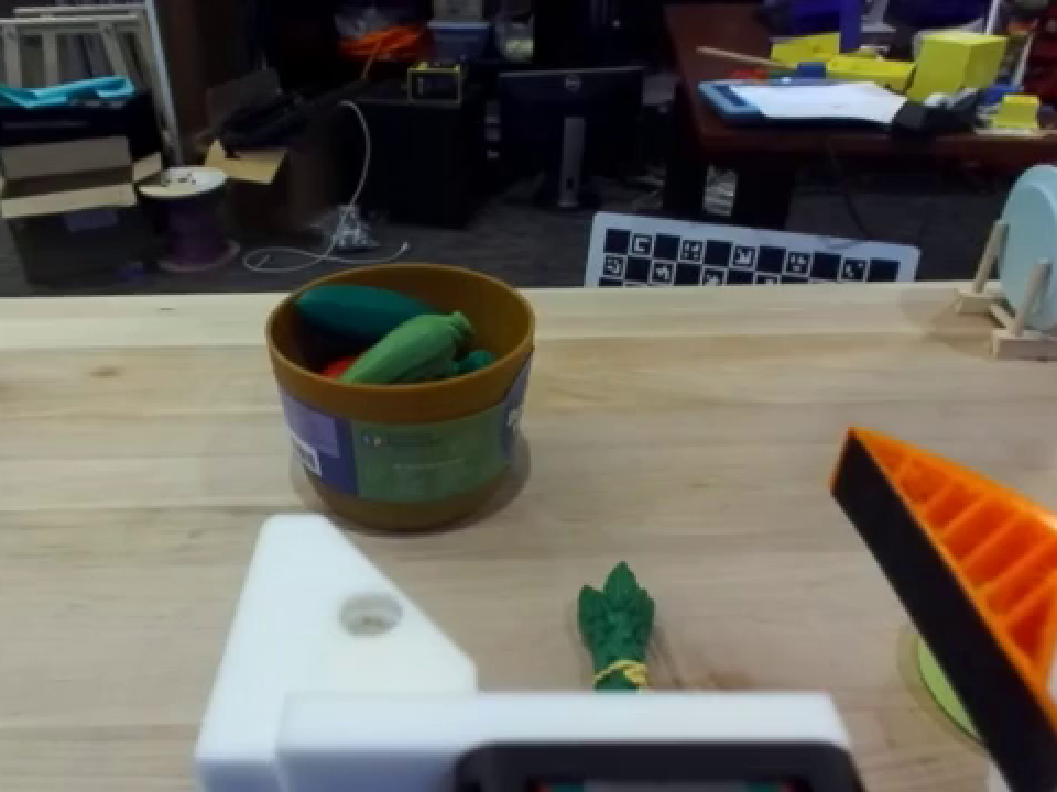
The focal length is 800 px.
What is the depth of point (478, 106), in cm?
331.4
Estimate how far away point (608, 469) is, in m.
0.474
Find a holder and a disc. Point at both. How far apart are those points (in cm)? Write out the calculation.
Holder: at (1018, 344), depth: about 56.6 cm
Disc: at (1042, 212), depth: about 54.4 cm
Difference across the image: about 8.8 cm
Depth difference = 56.6 - 54.4 = 2.2 cm
Distance = sqrt(difference across the image^2 + depth difference^2) = sqrt(8.8^2 + 2.2^2) = 9.1 cm
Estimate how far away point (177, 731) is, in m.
0.334
